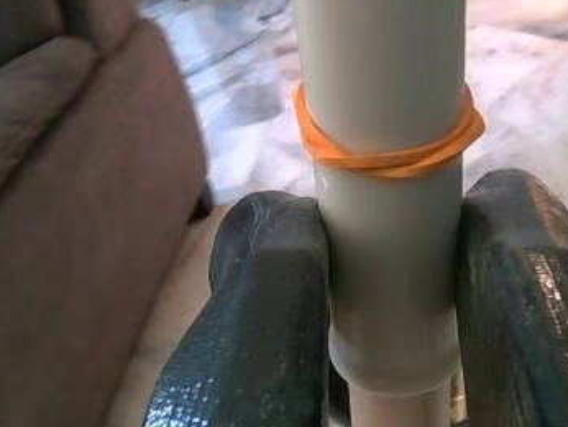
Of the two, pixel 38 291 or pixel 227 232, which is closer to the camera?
pixel 227 232

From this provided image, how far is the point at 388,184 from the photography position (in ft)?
0.26

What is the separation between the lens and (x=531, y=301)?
2.54 inches

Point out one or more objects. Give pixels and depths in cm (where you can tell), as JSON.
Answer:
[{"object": "orange rubber band", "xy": [386, 161]}, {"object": "broom handle", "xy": [380, 32], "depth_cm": 7.0}]

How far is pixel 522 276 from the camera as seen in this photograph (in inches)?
2.66

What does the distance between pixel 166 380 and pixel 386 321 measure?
42mm

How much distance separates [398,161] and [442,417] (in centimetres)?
5.9

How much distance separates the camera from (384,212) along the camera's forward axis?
83mm

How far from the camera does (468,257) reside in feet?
0.26

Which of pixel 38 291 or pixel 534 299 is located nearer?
pixel 534 299

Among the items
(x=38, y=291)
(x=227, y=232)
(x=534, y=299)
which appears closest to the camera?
(x=534, y=299)

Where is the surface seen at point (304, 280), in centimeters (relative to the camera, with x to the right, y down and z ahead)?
(0.2, 0.7, 7.6)

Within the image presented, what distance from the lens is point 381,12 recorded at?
0.07 meters

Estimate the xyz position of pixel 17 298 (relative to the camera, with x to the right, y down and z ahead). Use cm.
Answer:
(-35.0, 11.0, 92.4)

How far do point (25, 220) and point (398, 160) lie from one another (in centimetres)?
94.2

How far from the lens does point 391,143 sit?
7.8 centimetres

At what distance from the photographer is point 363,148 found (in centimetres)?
8.0
